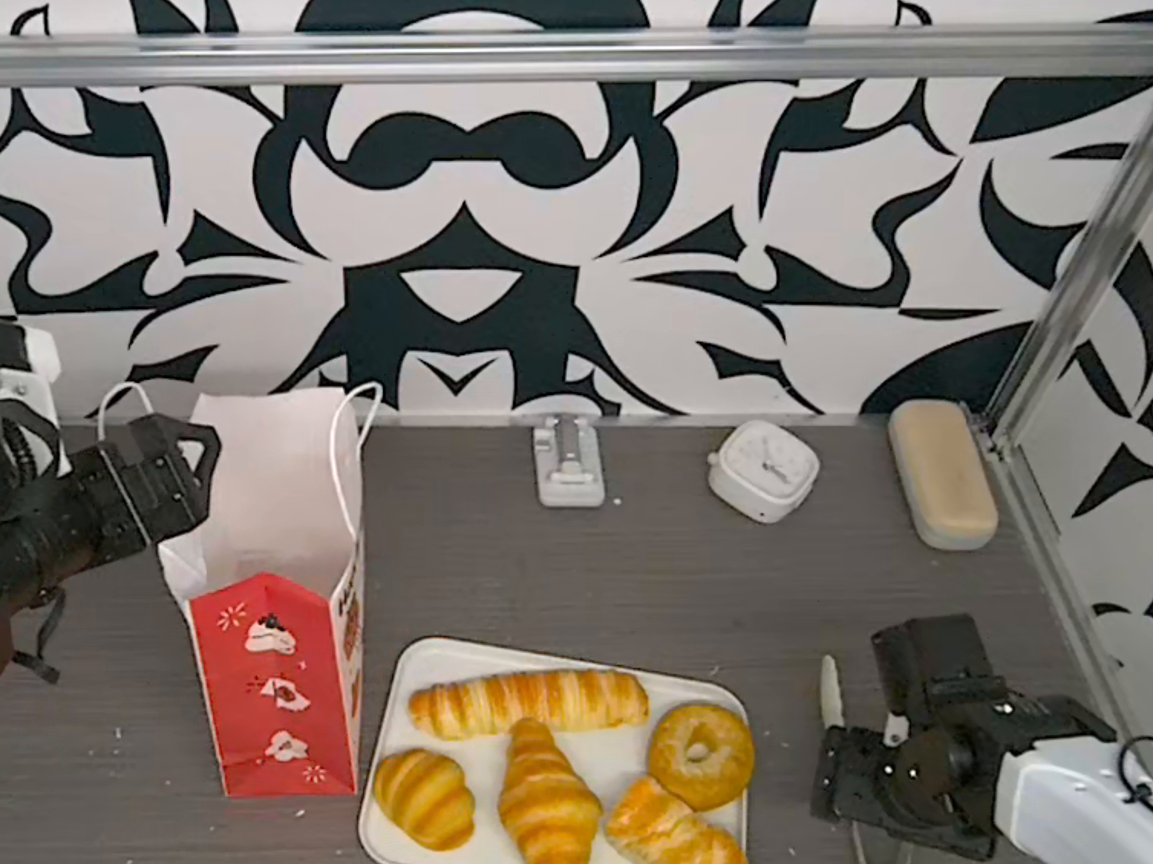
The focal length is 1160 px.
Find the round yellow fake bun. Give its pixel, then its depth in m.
(427, 797), 0.908 m
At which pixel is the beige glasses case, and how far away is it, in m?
(948, 494), 1.125 m
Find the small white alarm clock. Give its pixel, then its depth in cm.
(761, 468), 115.3 cm
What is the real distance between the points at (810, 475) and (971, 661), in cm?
45.5
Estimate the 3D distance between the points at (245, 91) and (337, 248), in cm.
17.5
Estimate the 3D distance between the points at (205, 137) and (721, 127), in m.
0.454
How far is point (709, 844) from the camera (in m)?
0.888
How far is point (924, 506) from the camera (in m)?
1.126
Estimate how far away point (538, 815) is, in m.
0.893
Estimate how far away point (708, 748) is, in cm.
96.8
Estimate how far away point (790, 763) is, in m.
0.974
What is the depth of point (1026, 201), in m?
1.092
